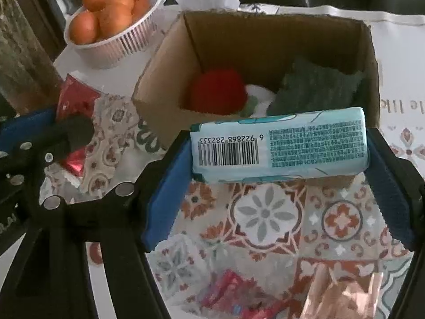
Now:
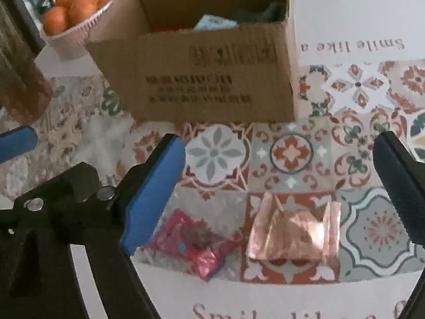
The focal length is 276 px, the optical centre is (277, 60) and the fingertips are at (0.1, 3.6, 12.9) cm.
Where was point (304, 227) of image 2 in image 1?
[354, 298]
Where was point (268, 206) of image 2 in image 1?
[323, 278]
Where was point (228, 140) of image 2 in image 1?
[280, 202]
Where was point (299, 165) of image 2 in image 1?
[349, 234]
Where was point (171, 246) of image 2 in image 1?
[224, 307]
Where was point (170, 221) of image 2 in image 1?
[222, 281]
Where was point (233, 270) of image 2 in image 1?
out of view
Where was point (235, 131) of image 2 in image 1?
[287, 192]
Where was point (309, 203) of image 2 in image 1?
[354, 270]
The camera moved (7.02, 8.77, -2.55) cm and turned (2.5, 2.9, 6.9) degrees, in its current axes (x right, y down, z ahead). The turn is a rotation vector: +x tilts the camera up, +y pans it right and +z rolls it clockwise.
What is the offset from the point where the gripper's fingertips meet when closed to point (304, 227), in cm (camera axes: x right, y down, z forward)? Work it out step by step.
In image 1: (354, 298)
Lens distortion: too large to triangulate
Estimated depth ~ 20.7 cm
Right of the camera ~ 2.3 cm
Down from the camera ~ 14.5 cm
Offset = (right, down, depth) - fingertips = (2.3, 14.5, 20.7) - (0.1, 3.6, 12.9) = (2.2, 10.9, 7.8) cm
Between the fingers? no
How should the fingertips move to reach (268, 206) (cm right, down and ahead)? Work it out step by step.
In image 1: (323, 278)
Lens distortion: too large to triangulate
Estimated depth ~ 23.0 cm
Right of the camera ~ -0.8 cm
Down from the camera ~ 13.5 cm
Offset = (right, down, depth) - fingertips = (-0.8, 13.5, 23.0) - (0.1, 3.6, 12.9) = (-0.9, 9.9, 10.1) cm
Between the fingers? no
